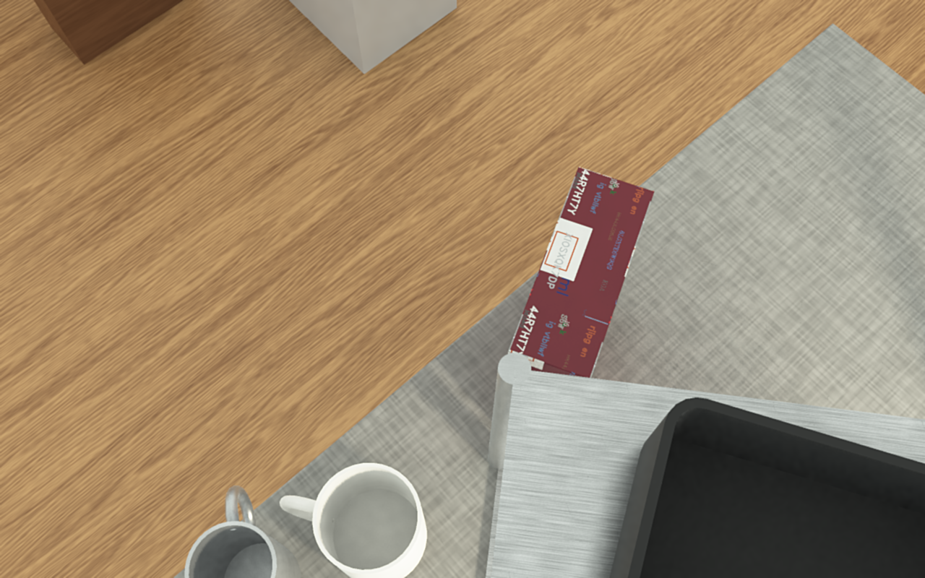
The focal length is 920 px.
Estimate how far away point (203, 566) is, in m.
0.724
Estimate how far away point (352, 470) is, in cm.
72.6
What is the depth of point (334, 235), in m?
1.818
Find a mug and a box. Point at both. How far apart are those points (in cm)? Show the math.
Mug: at (366, 522), depth ≈ 80.5 cm
Box: at (582, 274), depth ≈ 66.0 cm
Gap in the image plane ≈ 27.3 cm
Depth gap = 80.5 - 66.0 = 14.5 cm
Total distance = sqrt(gap in the image plane^2 + depth gap^2) = sqrt(27.3^2 + 14.5^2) = 30.9 cm
